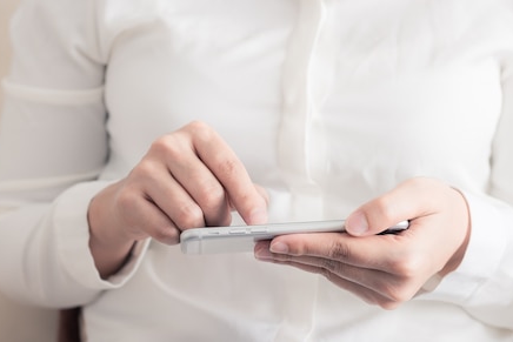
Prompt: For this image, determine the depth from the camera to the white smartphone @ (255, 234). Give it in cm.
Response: It's 79.0 cm away.

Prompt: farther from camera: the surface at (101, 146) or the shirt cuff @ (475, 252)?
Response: The surface at (101, 146), by depth.

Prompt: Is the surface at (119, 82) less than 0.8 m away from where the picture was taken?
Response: no

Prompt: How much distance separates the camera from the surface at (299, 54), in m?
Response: The camera is 0.968 m from the surface at (299, 54).

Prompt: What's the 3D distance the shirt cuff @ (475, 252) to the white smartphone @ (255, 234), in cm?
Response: ~19.1 cm

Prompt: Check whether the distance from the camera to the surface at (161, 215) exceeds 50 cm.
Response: yes

